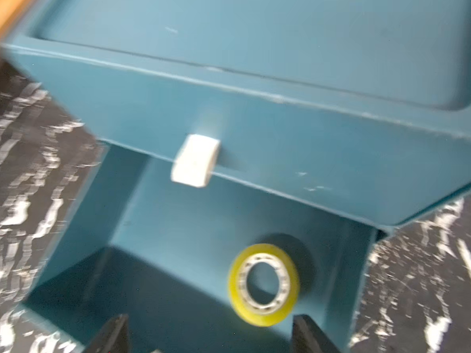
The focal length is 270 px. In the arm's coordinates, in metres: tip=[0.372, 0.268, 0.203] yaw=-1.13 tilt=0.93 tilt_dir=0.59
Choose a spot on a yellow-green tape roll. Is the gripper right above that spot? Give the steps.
Yellow-green tape roll: at (264, 283)
Spot straight below the gripper: (242, 323)
Offset right in the picture: about 0.017 m
Offset up in the picture: about 0.024 m
Picture right, in the arm's axes = (cos(yaw), sin(yaw)) = (cos(-1.13), sin(-1.13)) = (0.427, -0.904)
Picture up, in the arm's axes = (-sin(yaw), cos(yaw)) = (0.904, 0.427)
Move = offset right * picture right + offset up * picture up = 0.017 * (0.427, -0.904) + 0.024 * (0.904, 0.427) = (0.029, -0.005) m
Target = tip + move = (0.372, 0.268) + (0.029, -0.005) = (0.401, 0.263) m
Length of the move = sqrt(0.029^2 + (-0.005)^2) = 0.029 m
Lined up (within 0.02 m)? 0.029 >= 0.02, so no
